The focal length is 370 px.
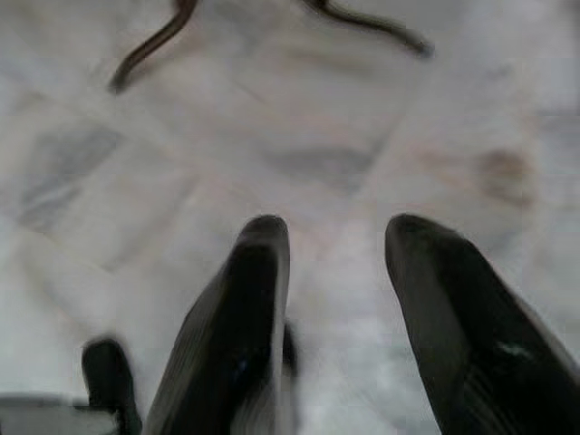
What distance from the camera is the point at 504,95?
30.28 inches

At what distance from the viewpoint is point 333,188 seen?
69.9 centimetres

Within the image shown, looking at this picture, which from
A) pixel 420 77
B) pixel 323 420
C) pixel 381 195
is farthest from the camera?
pixel 420 77

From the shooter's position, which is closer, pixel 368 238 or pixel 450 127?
pixel 368 238

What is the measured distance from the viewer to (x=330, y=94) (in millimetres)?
778

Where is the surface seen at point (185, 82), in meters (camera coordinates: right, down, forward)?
(-0.230, -0.289, 0.795)

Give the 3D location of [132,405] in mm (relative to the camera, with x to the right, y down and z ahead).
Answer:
(-266, 318, 612)

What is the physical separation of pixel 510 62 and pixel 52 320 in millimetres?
1053

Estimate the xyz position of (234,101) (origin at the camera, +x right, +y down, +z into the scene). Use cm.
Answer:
(-12.2, -24.6, 78.4)

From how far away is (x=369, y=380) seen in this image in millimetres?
599

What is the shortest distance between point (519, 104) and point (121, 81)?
2.734ft

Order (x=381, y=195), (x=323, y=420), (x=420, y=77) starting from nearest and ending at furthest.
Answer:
(x=323, y=420) < (x=381, y=195) < (x=420, y=77)

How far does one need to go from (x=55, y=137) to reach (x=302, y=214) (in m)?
0.57

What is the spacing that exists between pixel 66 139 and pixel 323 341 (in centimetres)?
68.0

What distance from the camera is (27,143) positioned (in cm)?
79.2

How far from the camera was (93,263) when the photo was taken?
2.256ft

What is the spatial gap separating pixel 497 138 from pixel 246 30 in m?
0.58

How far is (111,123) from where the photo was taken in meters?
0.79

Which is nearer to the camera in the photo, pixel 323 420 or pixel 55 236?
pixel 323 420

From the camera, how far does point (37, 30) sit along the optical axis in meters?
0.84

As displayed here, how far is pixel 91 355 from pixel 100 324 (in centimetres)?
5.6

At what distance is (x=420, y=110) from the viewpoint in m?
0.76

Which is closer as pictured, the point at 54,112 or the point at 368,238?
the point at 368,238
